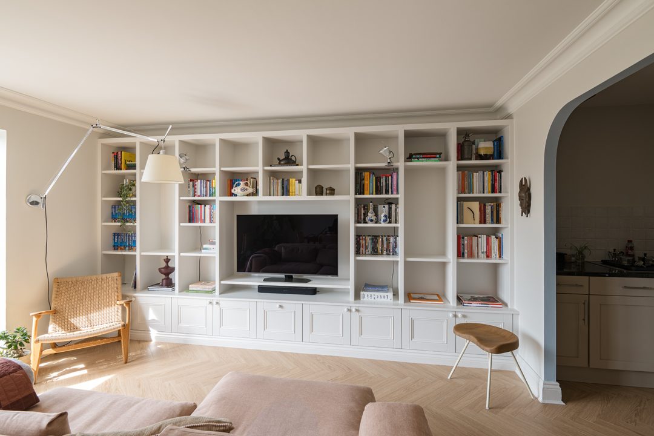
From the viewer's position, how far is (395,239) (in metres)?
3.45

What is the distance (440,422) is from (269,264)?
2.24 m

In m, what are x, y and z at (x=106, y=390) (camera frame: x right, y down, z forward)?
(-1.80, 1.41, 2.67)

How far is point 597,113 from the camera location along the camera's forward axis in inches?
127

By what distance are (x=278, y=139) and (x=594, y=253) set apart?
11.4 ft

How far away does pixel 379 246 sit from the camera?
11.4ft

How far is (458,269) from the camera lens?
357cm

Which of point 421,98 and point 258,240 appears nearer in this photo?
point 421,98

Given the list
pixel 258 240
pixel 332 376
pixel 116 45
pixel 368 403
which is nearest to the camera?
pixel 368 403

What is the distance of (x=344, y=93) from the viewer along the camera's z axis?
115 inches

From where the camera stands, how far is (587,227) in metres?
3.25

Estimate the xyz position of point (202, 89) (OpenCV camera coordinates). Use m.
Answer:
(-1.08, -1.11, 2.83)

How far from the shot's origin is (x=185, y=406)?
1666 mm

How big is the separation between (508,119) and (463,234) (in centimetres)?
123

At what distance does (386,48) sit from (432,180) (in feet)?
5.96

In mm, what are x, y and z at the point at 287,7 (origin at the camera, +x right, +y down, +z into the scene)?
(-201, -1084, 1685)

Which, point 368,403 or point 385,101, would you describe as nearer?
point 368,403

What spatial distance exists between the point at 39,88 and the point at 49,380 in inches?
99.2

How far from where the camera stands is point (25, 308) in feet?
10.3

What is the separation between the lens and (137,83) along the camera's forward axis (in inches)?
105

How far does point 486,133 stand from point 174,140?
346 centimetres

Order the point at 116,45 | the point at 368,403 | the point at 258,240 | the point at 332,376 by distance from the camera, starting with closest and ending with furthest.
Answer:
1. the point at 368,403
2. the point at 116,45
3. the point at 332,376
4. the point at 258,240
